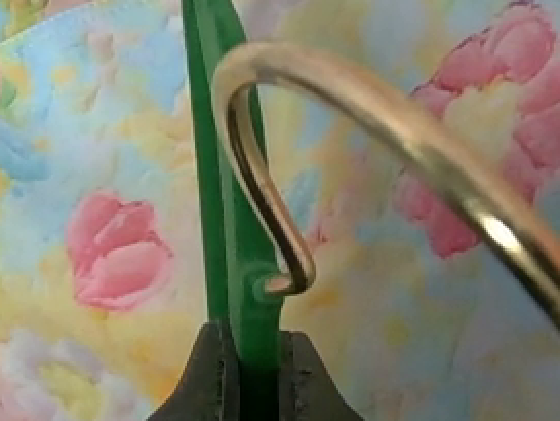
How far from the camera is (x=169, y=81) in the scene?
0.675 ft

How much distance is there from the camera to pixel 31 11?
215 millimetres

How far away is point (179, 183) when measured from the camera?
8.06 inches

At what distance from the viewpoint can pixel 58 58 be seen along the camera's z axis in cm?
21.1

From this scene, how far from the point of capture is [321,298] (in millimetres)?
193

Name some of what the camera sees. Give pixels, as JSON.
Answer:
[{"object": "brass-coloured wire hook", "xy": [503, 251]}]

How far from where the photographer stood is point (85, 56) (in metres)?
0.21
